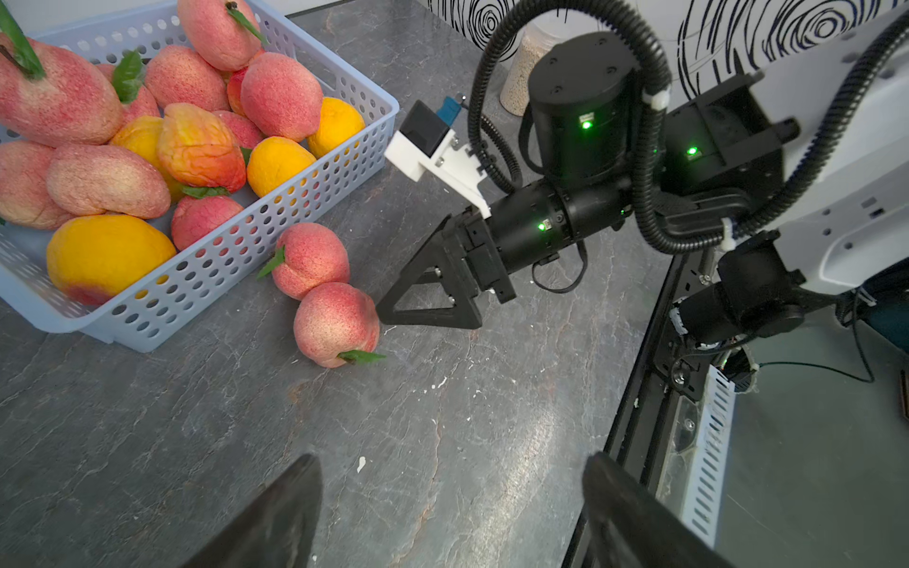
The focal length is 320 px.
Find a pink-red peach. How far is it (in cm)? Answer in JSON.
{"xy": [336, 322], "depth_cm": 25.0}
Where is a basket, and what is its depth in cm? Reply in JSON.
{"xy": [140, 318], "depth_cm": 23.3}
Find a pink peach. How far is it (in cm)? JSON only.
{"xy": [181, 79], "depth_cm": 32.4}
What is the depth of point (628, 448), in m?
0.34
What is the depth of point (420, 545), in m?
0.26
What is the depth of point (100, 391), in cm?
24.8
